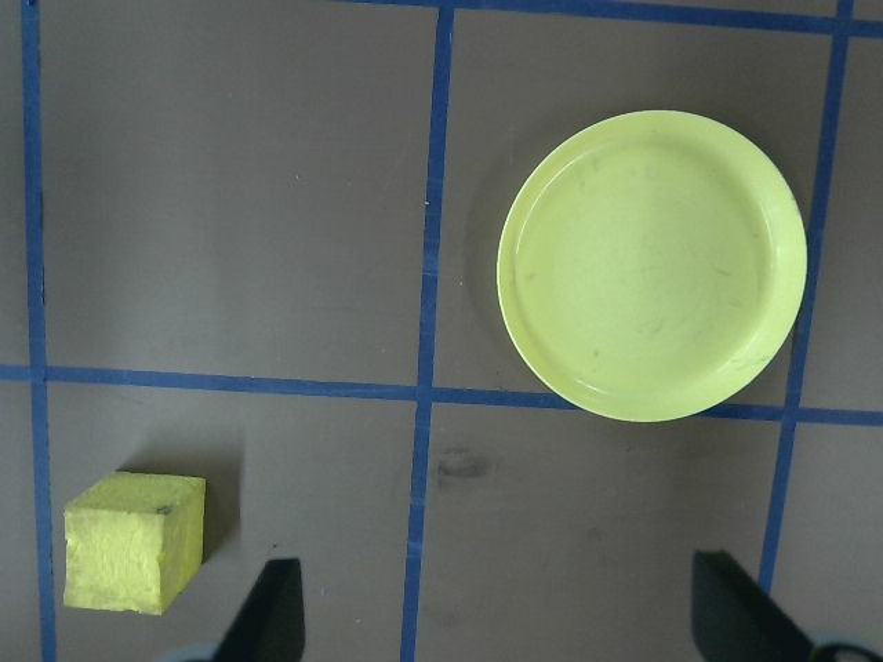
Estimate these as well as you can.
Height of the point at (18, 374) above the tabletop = 0.000 m
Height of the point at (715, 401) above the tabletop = 0.016 m
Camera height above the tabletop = 0.398 m
